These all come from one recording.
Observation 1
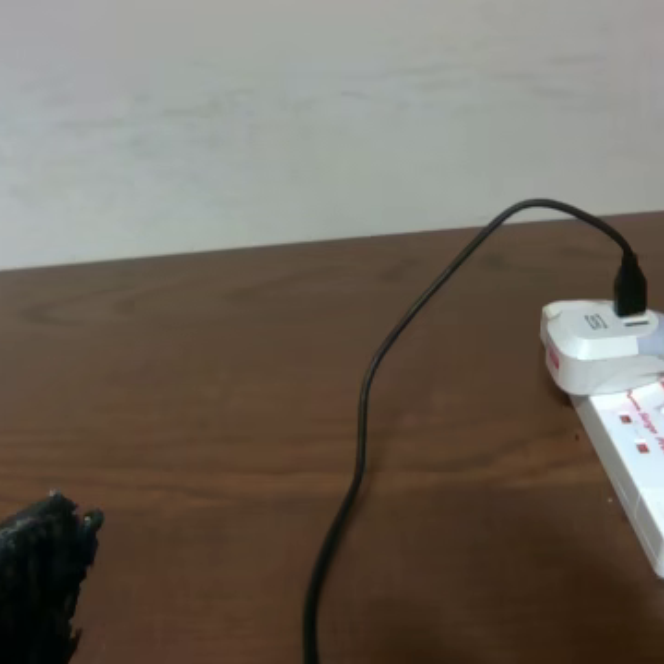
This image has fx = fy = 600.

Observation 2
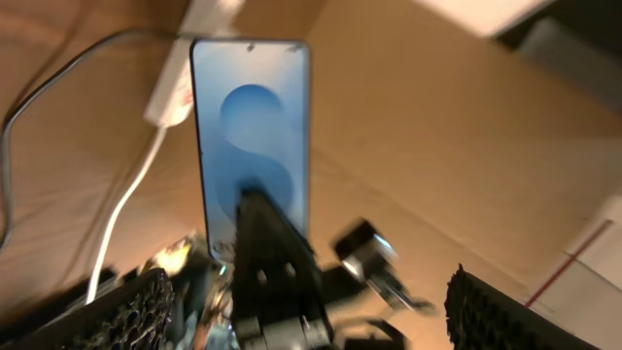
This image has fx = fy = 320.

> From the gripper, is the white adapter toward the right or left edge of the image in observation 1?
right
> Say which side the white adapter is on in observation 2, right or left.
left
